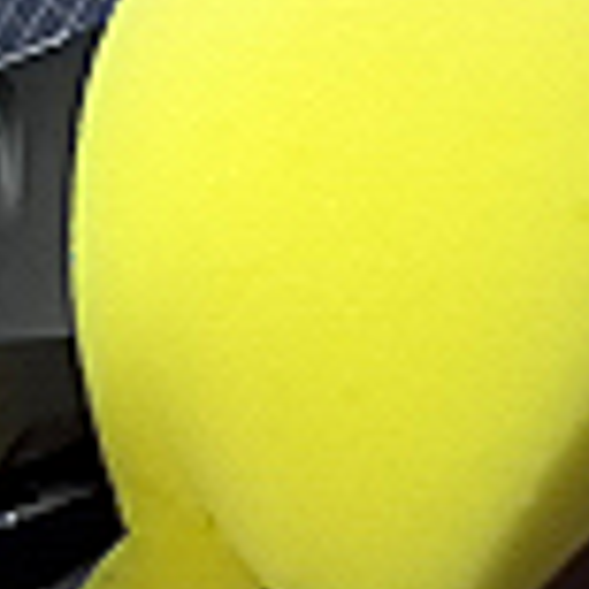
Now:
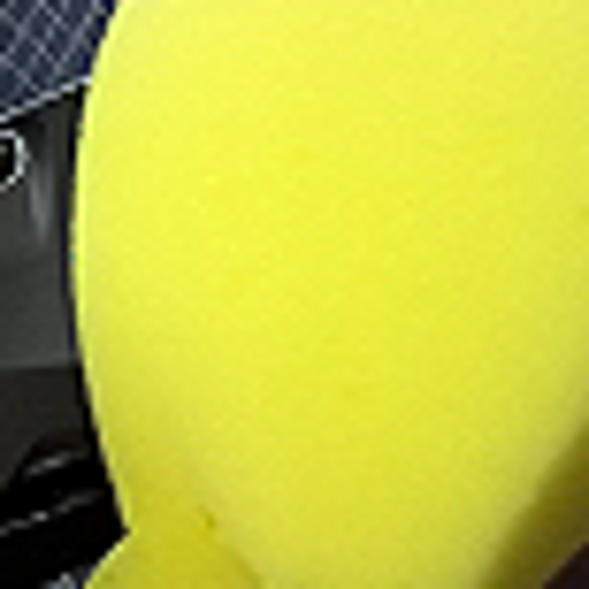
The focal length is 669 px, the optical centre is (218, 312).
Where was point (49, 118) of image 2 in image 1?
[17, 79]
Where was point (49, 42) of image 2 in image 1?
[18, 3]
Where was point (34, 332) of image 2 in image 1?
[1, 310]
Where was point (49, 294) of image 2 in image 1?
[18, 268]
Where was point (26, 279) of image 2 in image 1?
out of view
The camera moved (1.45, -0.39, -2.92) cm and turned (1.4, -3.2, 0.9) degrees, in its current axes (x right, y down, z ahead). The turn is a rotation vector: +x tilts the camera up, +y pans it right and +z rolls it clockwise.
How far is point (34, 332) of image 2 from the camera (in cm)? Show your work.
Same point in image 1: (1, 310)
Lens distortion: small
With the camera's turn undone = (1, 310) rotated by (-1.4, 3.2, -0.9) degrees = (42, 329)
Parallax in x = 42 - 34 = 8 px, too small to triangulate
Depth: about 61.7 cm
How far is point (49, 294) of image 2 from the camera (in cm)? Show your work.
Same point in image 1: (18, 268)
Lens distortion: small
With the camera's turn undone = (18, 268) rotated by (-1.4, 3.2, -0.9) degrees = (58, 288)
Parallax in x = 58 - 49 = 9 px, too small to triangulate
Depth: about 61.2 cm
